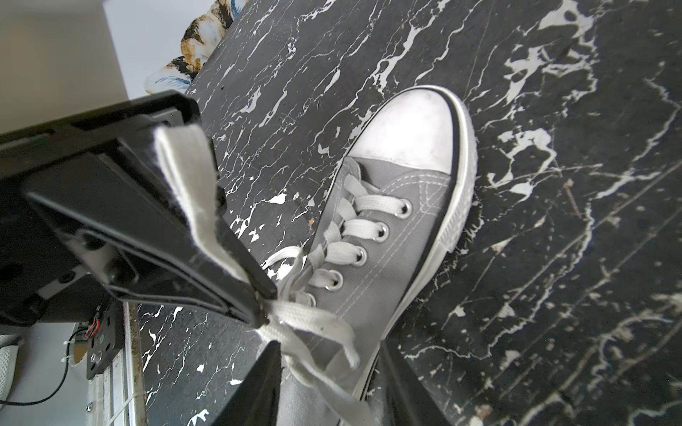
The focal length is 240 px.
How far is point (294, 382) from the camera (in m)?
0.086
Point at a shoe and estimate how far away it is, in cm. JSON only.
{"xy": [399, 201], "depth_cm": 12.2}
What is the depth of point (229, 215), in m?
0.272
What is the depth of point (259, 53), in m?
0.356
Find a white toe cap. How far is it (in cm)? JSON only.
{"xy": [406, 136], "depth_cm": 13.5}
